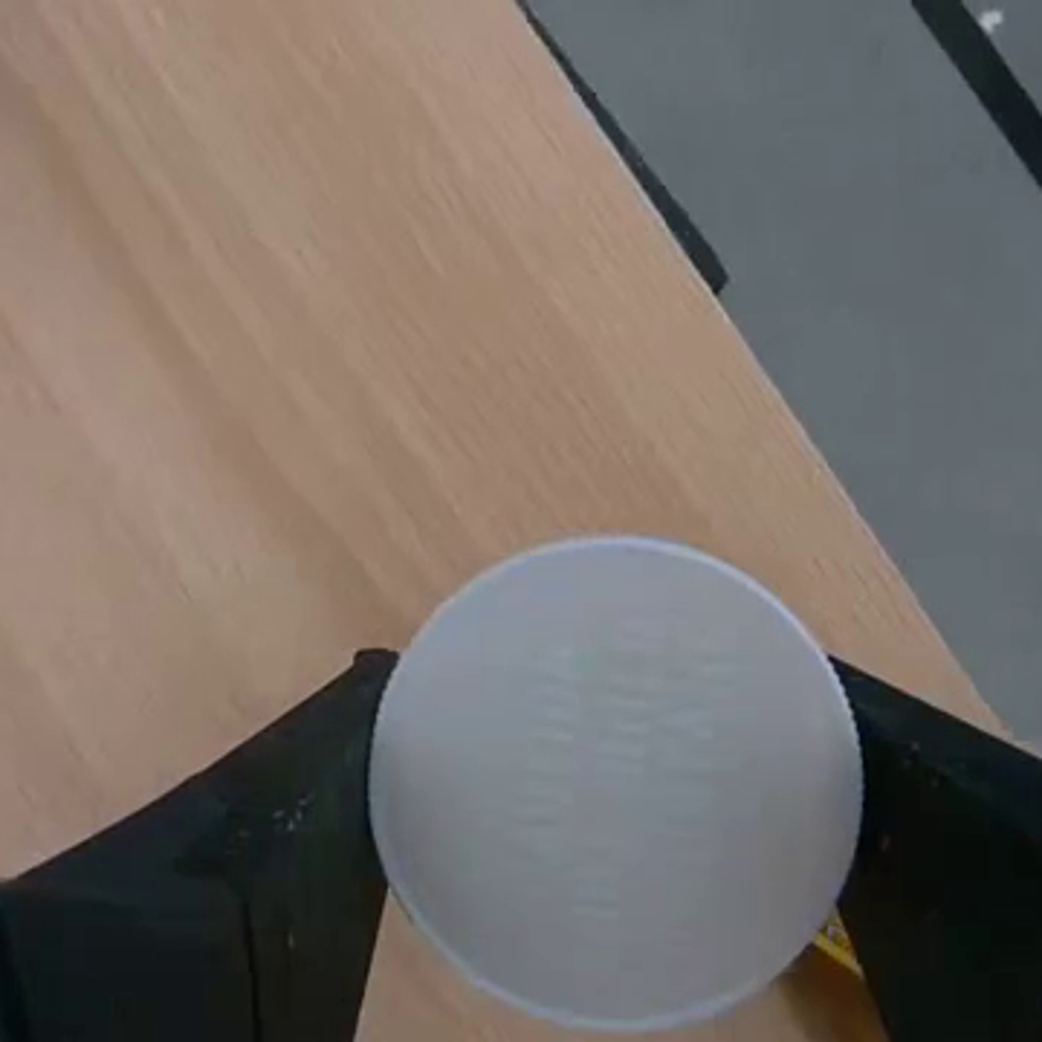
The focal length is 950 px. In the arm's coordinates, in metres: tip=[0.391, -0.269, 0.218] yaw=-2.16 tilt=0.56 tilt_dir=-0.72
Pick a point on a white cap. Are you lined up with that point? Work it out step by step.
White cap: pixel (620, 754)
Where the gripper would land: (612, 683)
Gap right in the picture ≈ -0.003 m
Gap up in the picture ≈ -0.007 m
Picture right, in the arm's axes = (cos(yaw), sin(yaw)) = (cos(-2.16), sin(-2.16)) = (-0.556, -0.831)
Picture up, in the arm's axes = (-sin(yaw), cos(yaw)) = (0.831, -0.556)
Move = gap right × picture right + gap up × picture up = -0.003 × (-0.556, -0.831) + (-0.007) × (0.831, -0.556) = (-0.004, 0.006) m
New position = tip + move = (0.391, -0.269) + (-0.004, 0.006) = (0.387, -0.263) m
Distance to move = √((-0.004)² + 0.006²) = 0.007 m
Lined up (within 0.02 m)? 0.007 < 0.02, so yes
